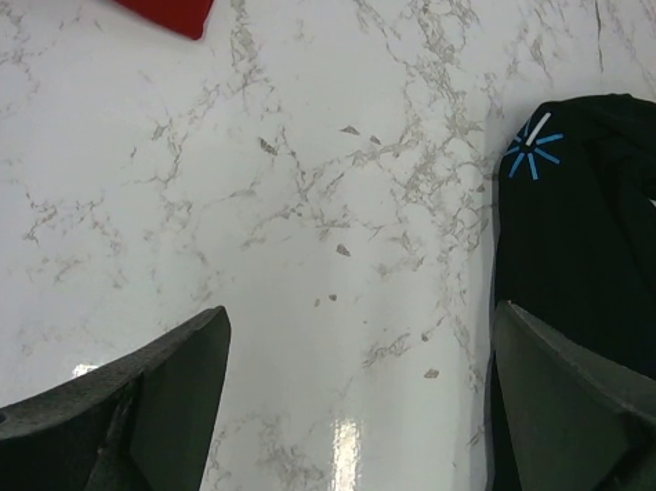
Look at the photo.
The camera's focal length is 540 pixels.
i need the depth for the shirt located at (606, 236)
0.385 m

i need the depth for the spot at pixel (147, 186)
0.348 m

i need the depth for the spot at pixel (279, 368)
0.341 m

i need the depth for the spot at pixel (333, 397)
0.345 m

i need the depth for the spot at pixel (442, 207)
0.403 m

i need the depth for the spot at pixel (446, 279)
0.389 m

